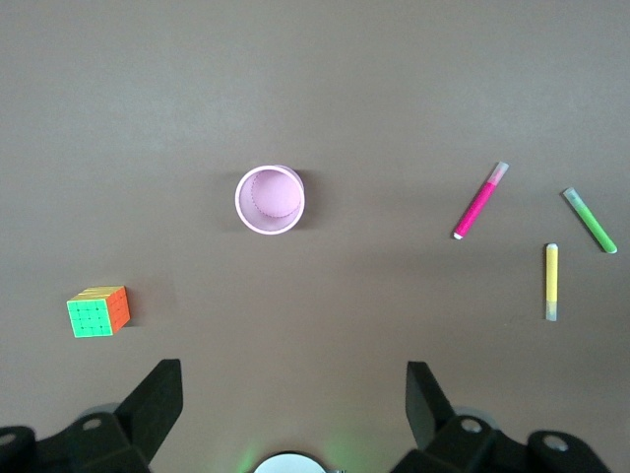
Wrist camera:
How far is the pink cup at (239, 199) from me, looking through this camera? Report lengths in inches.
The depth is 19.5 in.

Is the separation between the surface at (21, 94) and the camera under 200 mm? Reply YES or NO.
NO

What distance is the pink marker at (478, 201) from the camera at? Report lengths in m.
Around 0.593 m.

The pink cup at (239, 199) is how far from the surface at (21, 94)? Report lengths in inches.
Roughly 14.6 in.

